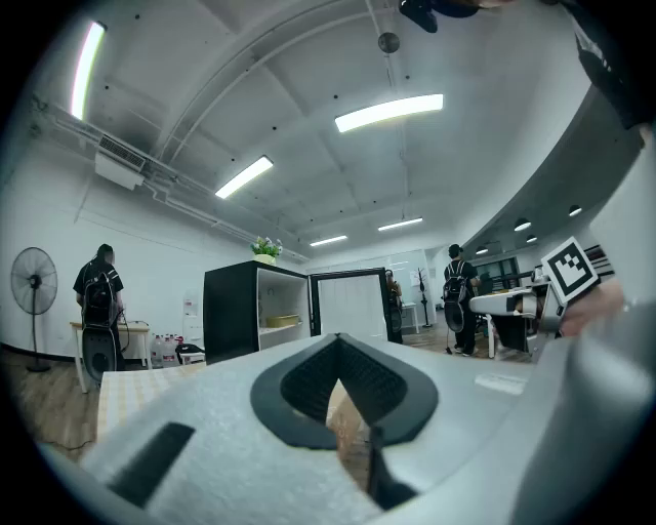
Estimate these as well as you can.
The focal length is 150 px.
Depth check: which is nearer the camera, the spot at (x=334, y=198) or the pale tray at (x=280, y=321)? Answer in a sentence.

Measured from the camera, the closer of the spot at (x=334, y=198) and the pale tray at (x=280, y=321) is the pale tray at (x=280, y=321).

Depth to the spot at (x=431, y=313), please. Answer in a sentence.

The spot at (x=431, y=313) appears at a camera distance of 12 feet.

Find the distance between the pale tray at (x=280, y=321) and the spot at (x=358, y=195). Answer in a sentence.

The 3D distance between the pale tray at (x=280, y=321) and the spot at (x=358, y=195) comes to 13 feet.

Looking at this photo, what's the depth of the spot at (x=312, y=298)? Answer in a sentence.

The camera sees the spot at (x=312, y=298) at a depth of 3 feet.

